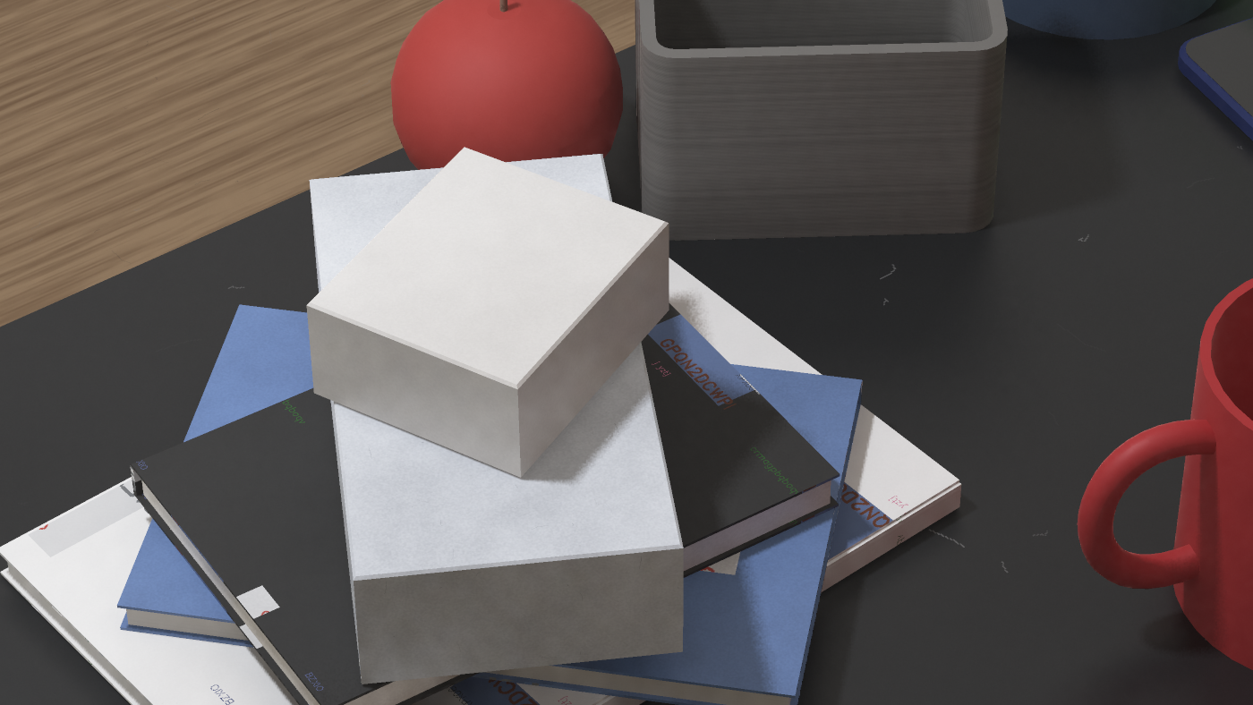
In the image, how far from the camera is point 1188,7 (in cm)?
129.1

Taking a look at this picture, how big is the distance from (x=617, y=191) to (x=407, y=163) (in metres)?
0.072

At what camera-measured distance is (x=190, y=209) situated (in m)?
2.648

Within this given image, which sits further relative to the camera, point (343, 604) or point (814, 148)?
point (814, 148)

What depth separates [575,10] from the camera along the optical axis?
1197 mm

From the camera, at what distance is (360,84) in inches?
108.50

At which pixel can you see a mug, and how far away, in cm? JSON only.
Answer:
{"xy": [1206, 493], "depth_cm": 104.4}

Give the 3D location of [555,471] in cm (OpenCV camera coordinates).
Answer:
(-1.9, 3.2, 101.7)

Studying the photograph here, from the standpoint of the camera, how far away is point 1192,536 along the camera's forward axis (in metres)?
1.061

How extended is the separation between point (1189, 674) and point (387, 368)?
0.247 meters

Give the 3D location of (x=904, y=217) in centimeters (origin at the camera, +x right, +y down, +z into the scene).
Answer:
(9.0, -4.4, 120.5)

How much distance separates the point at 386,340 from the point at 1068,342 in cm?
26.0

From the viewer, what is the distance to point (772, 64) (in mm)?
1162

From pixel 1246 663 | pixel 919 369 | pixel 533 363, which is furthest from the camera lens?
pixel 919 369

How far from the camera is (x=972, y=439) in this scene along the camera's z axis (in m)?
1.137

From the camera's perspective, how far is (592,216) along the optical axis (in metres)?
1.045

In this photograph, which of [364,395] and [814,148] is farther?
[814,148]

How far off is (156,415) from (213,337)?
39 millimetres
